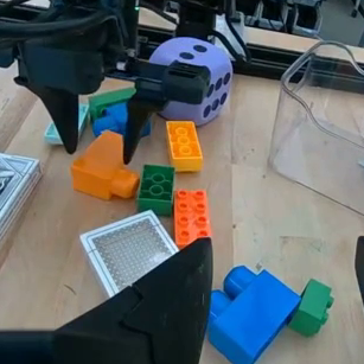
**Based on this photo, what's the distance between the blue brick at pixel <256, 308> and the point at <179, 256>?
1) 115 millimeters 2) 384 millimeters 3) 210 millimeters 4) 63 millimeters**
3)

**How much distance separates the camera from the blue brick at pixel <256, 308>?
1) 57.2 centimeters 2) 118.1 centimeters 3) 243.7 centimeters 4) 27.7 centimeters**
4)

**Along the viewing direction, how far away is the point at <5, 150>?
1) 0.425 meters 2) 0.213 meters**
1)

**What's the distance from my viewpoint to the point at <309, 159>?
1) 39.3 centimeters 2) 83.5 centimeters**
1)

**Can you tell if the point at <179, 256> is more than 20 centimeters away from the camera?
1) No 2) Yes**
1)

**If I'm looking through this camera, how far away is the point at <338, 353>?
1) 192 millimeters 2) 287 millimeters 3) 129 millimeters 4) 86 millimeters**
2)

